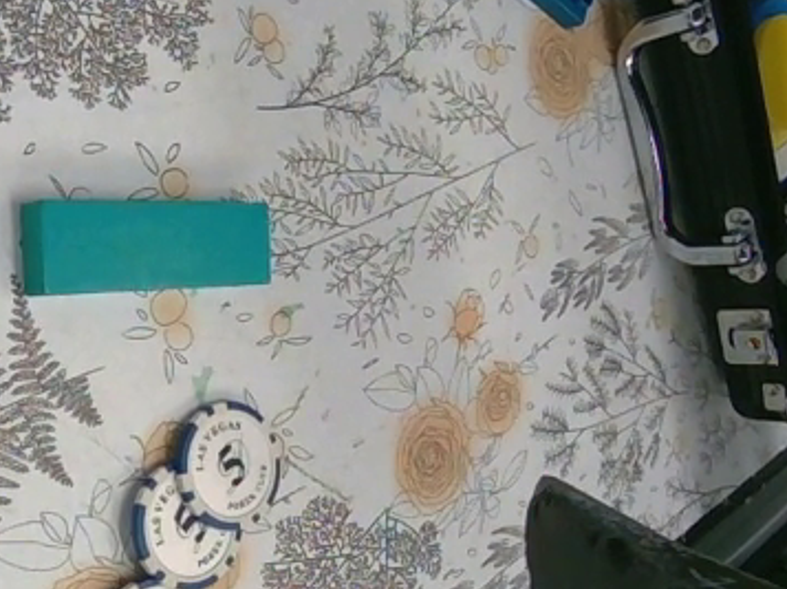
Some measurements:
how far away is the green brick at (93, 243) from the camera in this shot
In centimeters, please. about 25.8 cm
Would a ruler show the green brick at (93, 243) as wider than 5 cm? no
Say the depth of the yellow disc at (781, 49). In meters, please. about 0.412 m
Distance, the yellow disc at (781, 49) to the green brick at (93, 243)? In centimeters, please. about 33.2 cm
